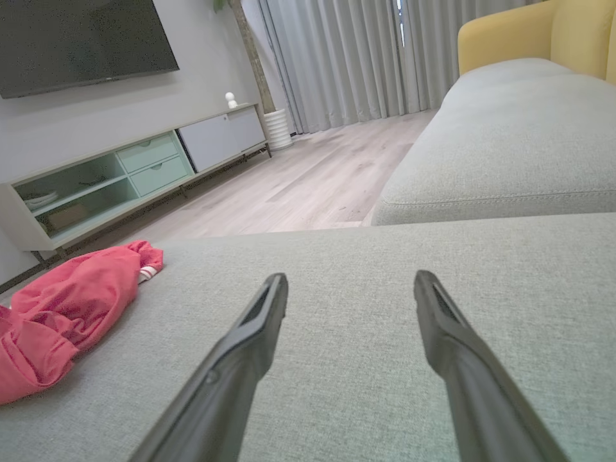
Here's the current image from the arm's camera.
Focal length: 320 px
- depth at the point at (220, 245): 0.46 metres
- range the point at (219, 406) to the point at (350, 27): 3.87 metres
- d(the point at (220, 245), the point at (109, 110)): 2.31 metres
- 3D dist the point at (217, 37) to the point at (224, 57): 0.16 metres
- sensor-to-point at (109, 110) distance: 2.28 metres
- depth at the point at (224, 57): 3.19 metres
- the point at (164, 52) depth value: 2.56 metres
